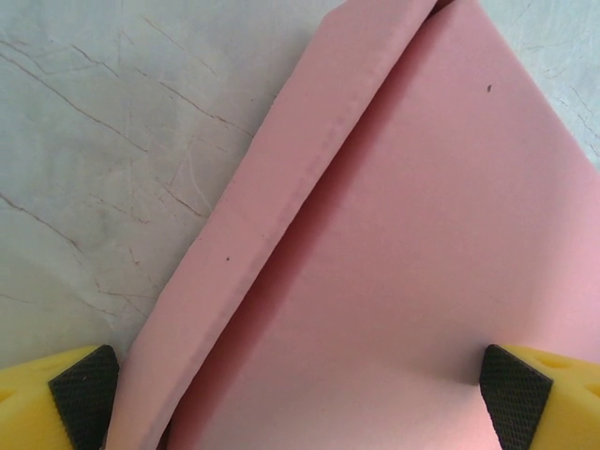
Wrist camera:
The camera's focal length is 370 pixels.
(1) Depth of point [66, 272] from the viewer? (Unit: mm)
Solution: 84 millimetres
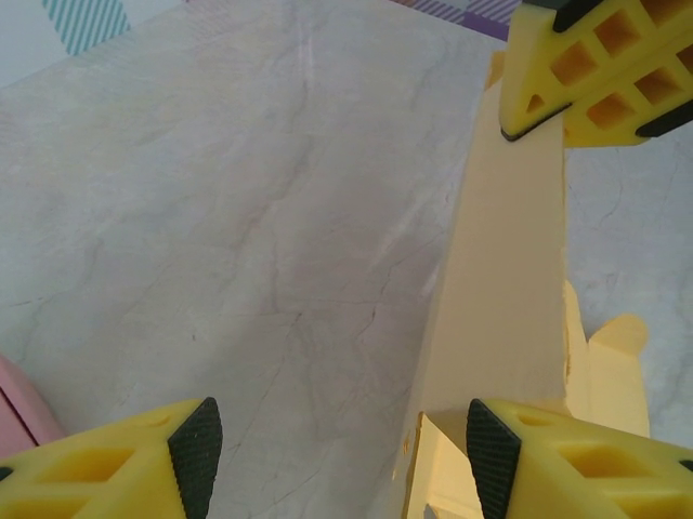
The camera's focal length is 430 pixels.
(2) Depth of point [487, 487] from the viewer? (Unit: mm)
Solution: 83 millimetres
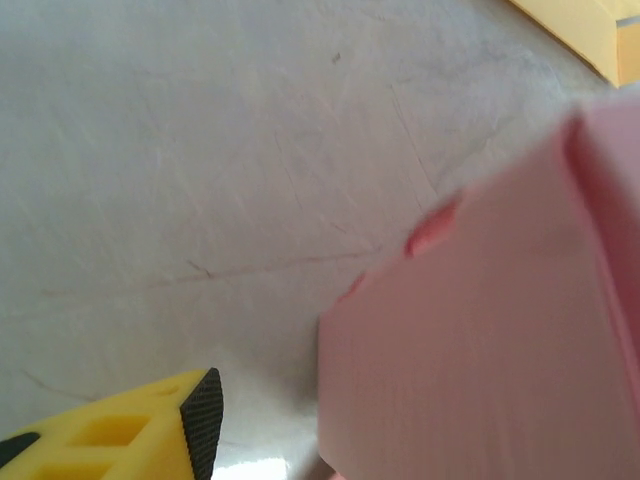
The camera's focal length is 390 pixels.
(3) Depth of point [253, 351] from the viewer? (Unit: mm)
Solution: 113 millimetres
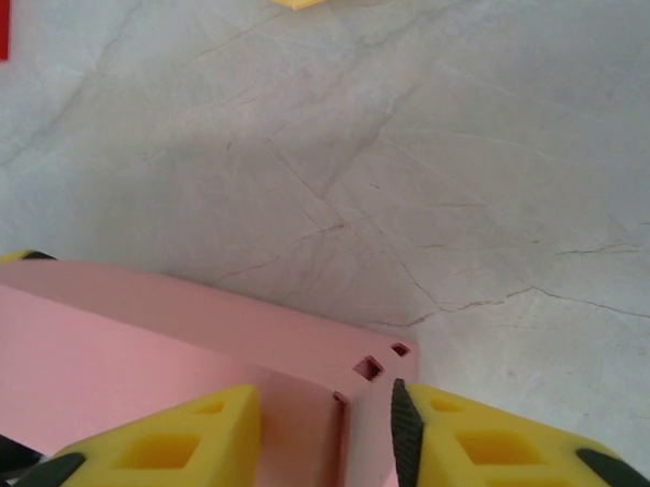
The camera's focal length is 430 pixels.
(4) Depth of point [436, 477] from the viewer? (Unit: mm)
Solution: 61 millimetres
